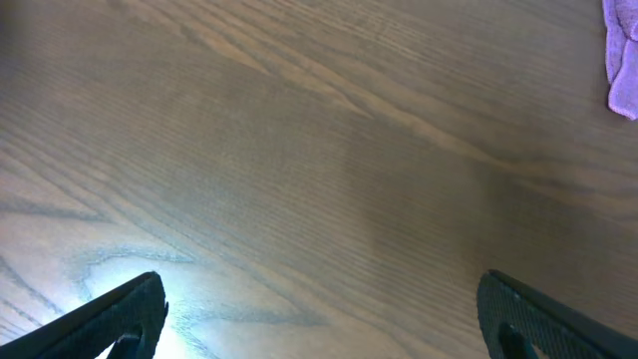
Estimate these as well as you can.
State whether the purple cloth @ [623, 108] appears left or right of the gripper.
right
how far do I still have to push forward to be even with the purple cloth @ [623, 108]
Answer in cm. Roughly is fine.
24 cm
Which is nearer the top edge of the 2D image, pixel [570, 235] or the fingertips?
pixel [570, 235]
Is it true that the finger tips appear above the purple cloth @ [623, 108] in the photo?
no
